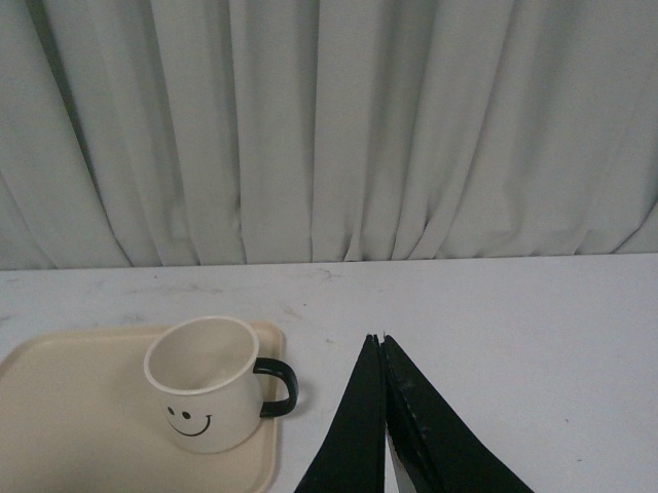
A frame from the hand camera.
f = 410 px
Prompt: How far is the spot at pixel x=382, y=149 to the spot at pixel x=553, y=424?
(A) 614 millimetres
(B) 364 millimetres
Response: B

Prompt: Is the spot at pixel x=553, y=424 or is the spot at pixel x=158, y=140 the farther one from the camera?
(A) the spot at pixel x=553, y=424
(B) the spot at pixel x=158, y=140
Response: B

Prompt: Compare the depth of the spot at pixel x=382, y=149 and the spot at pixel x=491, y=457; which is closer to the camera?
(A) the spot at pixel x=382, y=149
(B) the spot at pixel x=491, y=457
Response: B

